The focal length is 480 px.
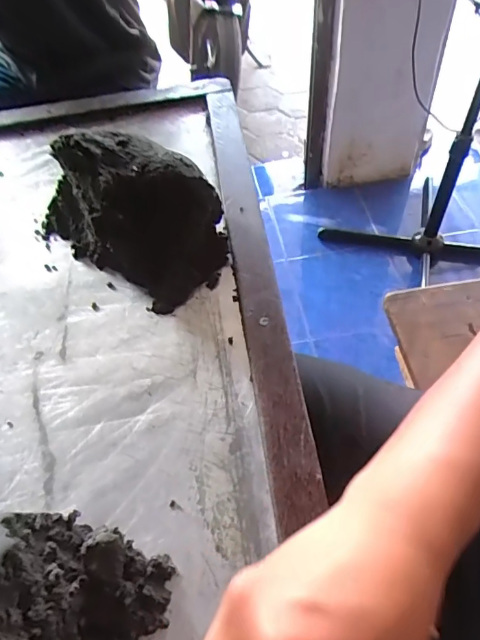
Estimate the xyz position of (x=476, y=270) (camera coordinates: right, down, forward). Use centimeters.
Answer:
(68.6, -14.4, 138.9)

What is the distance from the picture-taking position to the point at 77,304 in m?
0.44

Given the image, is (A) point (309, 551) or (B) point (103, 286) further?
(B) point (103, 286)

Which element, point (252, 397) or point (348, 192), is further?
point (348, 192)

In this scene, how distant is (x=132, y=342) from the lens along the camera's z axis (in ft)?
1.36

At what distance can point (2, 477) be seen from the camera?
0.35 m

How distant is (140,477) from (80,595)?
83mm

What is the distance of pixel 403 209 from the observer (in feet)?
5.55

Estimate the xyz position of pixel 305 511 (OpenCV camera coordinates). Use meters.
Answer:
(0.044, 0.128, 0.319)

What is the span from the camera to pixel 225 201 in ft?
1.64

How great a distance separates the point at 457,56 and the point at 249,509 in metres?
1.08

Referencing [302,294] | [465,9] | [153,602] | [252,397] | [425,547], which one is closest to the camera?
[425,547]

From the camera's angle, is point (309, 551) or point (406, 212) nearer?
point (309, 551)

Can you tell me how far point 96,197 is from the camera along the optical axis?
0.41 m

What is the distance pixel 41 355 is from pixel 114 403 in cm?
8.5

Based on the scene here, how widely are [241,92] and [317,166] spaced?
0.67m

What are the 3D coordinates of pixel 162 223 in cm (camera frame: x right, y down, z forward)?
(-6.9, -8.7, 42.7)

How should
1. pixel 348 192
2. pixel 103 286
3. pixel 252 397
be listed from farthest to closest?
1. pixel 348 192
2. pixel 103 286
3. pixel 252 397

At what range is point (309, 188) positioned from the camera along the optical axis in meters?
1.60

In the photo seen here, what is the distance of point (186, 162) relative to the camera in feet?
1.42

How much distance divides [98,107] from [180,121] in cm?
10.5

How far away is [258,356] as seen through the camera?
39.1 cm

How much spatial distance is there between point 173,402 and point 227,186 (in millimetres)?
248
